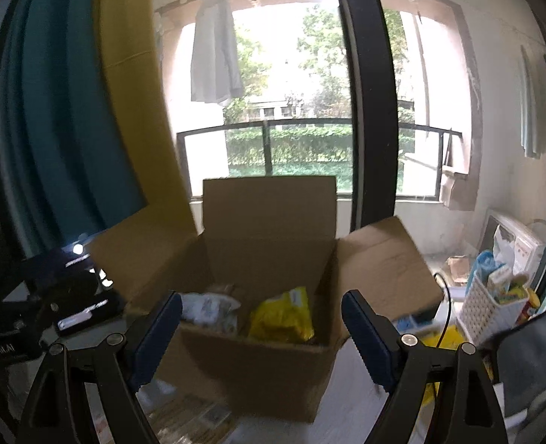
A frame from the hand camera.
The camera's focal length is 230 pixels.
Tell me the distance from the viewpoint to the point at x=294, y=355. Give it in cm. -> From the viewpoint of this photo, the point at x=294, y=355 is 19.8 cm away.
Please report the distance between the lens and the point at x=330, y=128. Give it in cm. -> The point at x=330, y=128 has a depth from the camera of 163.5 cm.
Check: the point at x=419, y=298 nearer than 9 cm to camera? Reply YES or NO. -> NO
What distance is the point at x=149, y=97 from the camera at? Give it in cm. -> Measured from the camera, the point at x=149, y=97 is 30.3 cm away.
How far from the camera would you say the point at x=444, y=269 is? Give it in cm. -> The z-distance from the camera to the point at x=444, y=269 is 148.2 cm.
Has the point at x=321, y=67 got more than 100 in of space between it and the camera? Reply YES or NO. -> NO
